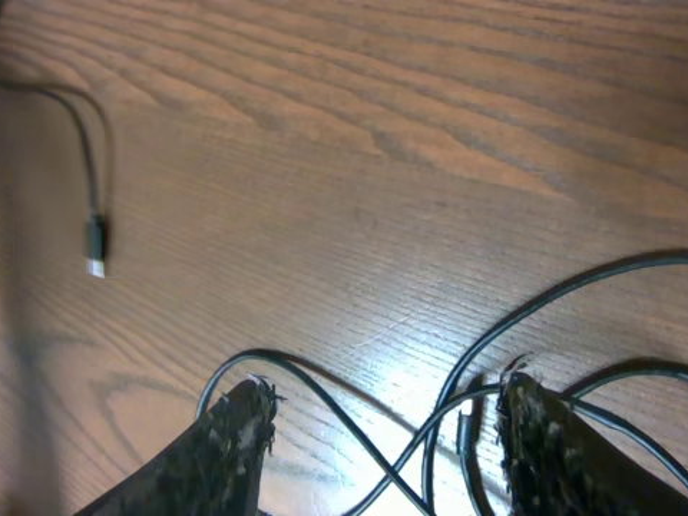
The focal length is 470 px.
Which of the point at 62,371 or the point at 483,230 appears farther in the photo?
the point at 62,371

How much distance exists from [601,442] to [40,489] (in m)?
0.462

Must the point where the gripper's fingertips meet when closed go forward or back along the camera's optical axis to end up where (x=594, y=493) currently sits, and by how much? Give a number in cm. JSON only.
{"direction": "back", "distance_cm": 3.7}

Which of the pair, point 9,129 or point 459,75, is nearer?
point 459,75

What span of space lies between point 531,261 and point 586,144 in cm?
5.9

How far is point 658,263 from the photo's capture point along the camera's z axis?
191 mm

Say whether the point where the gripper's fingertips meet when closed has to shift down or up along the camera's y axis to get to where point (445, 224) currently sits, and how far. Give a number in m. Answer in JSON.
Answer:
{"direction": "up", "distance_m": 0.052}

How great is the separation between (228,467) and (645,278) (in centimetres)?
19.1

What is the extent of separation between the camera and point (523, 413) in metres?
0.084

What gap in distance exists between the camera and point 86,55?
358 mm

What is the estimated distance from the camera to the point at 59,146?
37.4cm

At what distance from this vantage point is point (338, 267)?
0.863 ft

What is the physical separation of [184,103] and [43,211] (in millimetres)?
164

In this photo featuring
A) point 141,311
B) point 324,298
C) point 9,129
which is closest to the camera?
point 324,298

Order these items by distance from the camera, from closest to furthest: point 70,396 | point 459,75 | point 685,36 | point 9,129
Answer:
point 685,36 → point 459,75 → point 70,396 → point 9,129

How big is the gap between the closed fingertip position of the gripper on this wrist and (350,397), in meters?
0.172

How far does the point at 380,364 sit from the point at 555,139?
0.473 ft

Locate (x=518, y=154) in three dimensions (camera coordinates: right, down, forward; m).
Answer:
(0.084, -0.050, 0.218)

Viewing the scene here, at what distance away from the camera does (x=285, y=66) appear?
278 mm

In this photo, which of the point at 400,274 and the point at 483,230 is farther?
the point at 400,274

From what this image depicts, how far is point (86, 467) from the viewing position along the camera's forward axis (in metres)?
0.366

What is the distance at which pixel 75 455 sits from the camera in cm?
37.2

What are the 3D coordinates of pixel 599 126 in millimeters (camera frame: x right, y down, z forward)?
(115, -59, 201)

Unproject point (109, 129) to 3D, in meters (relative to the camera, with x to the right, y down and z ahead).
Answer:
(-0.169, -0.093, 0.347)

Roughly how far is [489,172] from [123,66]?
273 mm

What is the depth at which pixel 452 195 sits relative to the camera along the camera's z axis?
23.3cm

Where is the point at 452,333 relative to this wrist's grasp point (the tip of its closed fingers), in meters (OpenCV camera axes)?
(0.049, 0.004, 0.139)
